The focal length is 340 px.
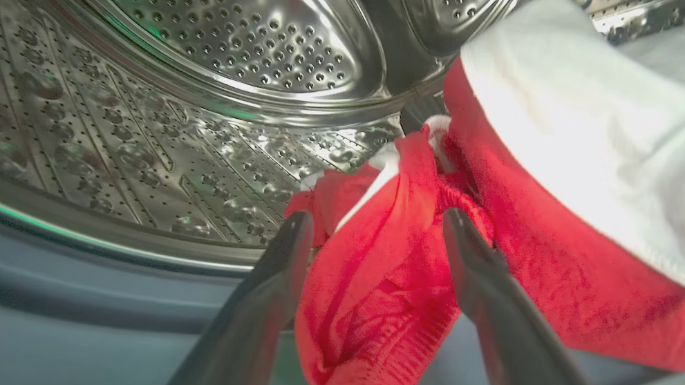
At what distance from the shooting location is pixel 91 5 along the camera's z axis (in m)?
0.309

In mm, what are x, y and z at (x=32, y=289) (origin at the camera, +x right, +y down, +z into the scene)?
(-110, 34, 126)

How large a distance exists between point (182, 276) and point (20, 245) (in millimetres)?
59

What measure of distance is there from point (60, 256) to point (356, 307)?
122 millimetres

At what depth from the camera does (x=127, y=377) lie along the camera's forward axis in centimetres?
12.1

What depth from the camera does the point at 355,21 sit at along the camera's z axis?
34.1 cm

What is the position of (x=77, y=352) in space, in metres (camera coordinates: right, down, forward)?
(-0.090, 0.055, 0.120)

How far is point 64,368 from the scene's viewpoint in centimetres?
11.5

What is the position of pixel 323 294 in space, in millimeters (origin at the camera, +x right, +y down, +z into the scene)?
(-6, 34, 113)

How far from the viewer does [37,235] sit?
0.144 metres

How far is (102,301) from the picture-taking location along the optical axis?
137mm

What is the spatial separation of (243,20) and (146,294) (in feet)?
0.936

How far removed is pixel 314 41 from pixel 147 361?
317 millimetres

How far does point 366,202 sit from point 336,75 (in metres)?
0.288

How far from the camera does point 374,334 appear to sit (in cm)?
11.3

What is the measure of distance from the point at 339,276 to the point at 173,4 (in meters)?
0.332

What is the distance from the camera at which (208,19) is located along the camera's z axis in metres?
0.336

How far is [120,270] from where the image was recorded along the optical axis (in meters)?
0.152
